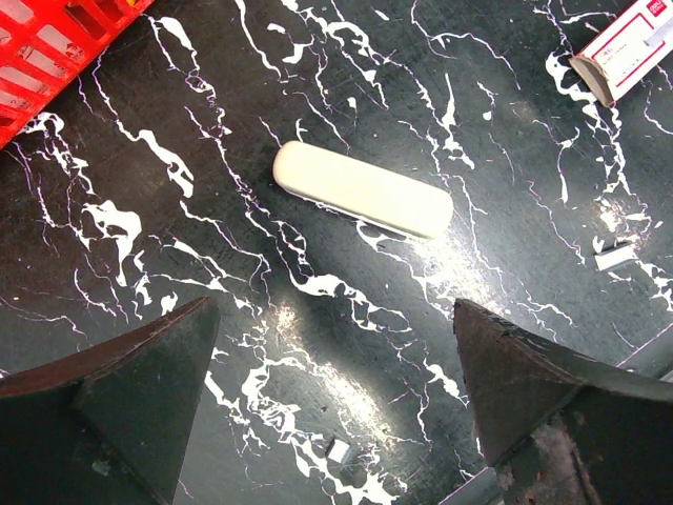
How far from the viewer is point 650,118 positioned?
10.87 inches

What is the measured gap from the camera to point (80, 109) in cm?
26.3

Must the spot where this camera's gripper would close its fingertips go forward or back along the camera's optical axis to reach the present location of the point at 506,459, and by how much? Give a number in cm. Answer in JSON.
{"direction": "back", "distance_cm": 4.6}

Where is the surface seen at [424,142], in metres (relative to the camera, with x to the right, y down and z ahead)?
(0.057, -0.076, 0.272)

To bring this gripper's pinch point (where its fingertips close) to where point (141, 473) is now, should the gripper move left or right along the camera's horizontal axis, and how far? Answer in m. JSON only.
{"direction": "left", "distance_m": 0.044}

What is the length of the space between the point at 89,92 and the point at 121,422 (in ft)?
0.836

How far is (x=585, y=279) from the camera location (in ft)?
0.924

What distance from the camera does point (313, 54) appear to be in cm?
26.6

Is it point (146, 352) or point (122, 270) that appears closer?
point (146, 352)

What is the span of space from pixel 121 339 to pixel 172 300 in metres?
0.181

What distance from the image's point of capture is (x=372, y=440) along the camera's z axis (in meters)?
0.284

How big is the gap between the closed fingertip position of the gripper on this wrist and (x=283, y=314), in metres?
0.133

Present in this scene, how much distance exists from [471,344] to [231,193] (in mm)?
193

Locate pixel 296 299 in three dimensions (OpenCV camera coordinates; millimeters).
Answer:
(-28, 29, 276)

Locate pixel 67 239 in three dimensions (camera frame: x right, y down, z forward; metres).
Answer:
(-0.178, -0.011, 0.268)

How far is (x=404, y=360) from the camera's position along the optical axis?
0.281 m

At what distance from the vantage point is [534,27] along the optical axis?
0.270 meters

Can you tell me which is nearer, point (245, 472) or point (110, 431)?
point (110, 431)

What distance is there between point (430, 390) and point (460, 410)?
0.026m

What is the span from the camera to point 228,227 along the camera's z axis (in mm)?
271

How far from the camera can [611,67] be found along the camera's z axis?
0.260 meters

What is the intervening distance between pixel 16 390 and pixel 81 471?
0.062 ft

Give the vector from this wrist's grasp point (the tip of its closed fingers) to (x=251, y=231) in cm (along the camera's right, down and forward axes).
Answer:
(-5.5, -3.5, 12.3)

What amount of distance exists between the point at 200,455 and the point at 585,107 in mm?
353

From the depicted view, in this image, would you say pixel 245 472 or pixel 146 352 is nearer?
pixel 146 352
